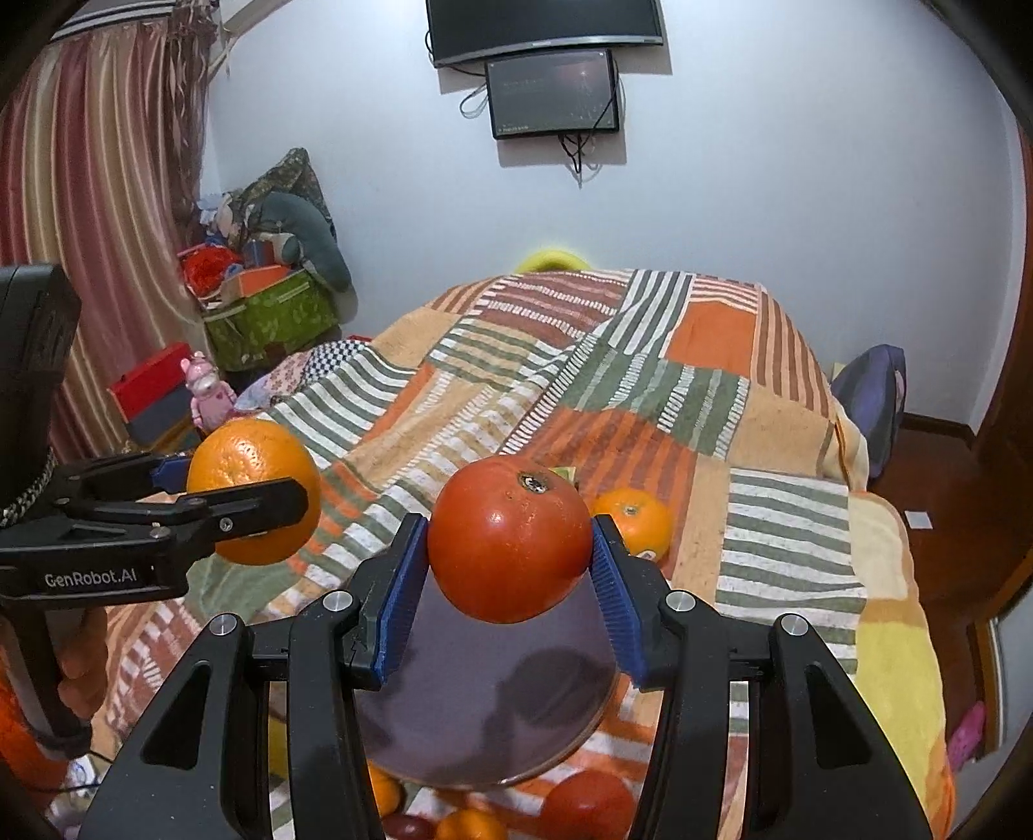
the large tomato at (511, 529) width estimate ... 4.4 centimetres
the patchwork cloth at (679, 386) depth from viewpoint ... 40.7 centimetres
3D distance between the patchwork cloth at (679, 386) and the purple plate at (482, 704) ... 36.1 centimetres
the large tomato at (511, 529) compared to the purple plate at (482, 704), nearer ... The large tomato
